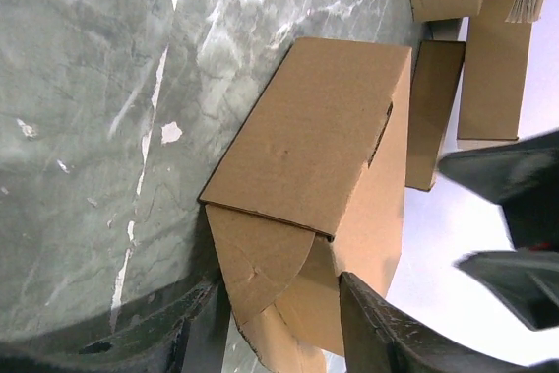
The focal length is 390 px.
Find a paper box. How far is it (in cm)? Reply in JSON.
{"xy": [498, 44], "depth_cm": 40.1}
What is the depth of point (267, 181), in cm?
13.2
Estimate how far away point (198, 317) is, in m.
0.103
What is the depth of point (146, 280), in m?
0.122
